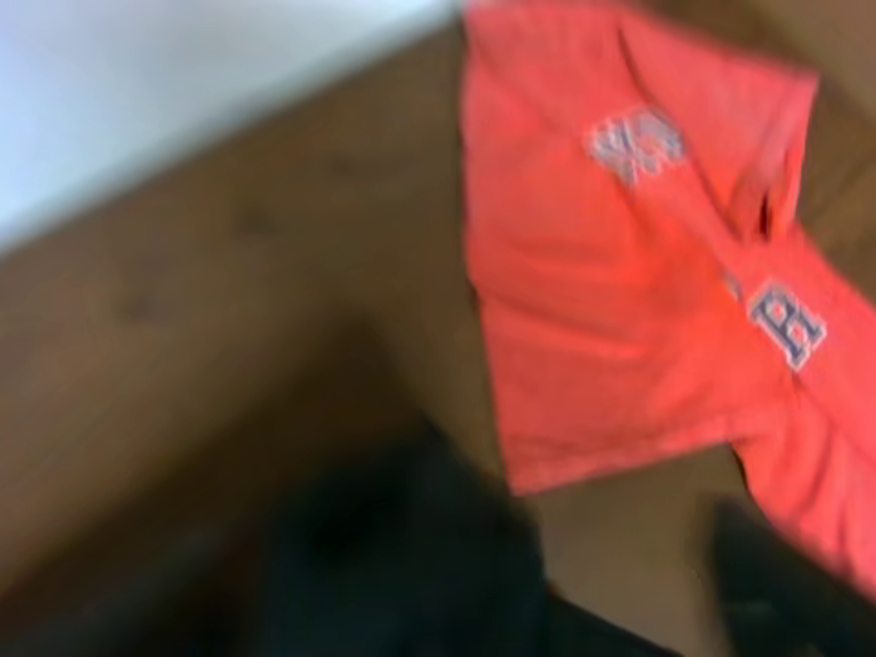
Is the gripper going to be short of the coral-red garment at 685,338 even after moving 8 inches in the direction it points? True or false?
True.
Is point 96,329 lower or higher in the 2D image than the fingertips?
Higher.
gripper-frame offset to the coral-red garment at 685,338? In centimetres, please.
14 right, then 10 down, then 28 forward
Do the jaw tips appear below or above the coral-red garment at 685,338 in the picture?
Below.
